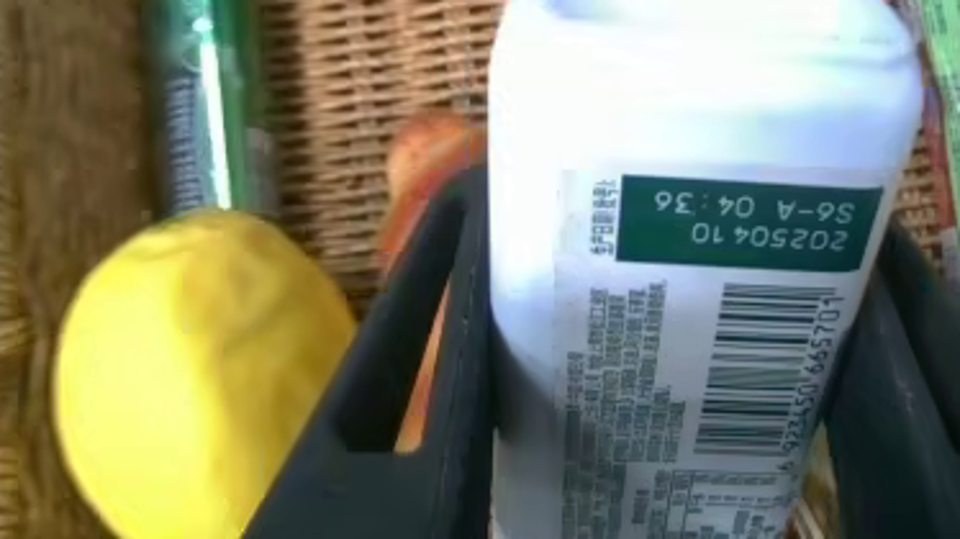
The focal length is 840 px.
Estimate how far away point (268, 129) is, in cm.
23.3
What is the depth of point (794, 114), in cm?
8.6
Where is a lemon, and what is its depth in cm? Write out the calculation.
Pixel: (209, 327)
Endpoints: (100, 517), (267, 225)
Apparent size = √((267 − 100)² + (517 − 225)²) = 336 px
Real size ≈ 7.0 cm
Depth = focal length × real size / apparent size = 840 × 7.0 / 336 = 17.5 cm
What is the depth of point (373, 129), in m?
0.242
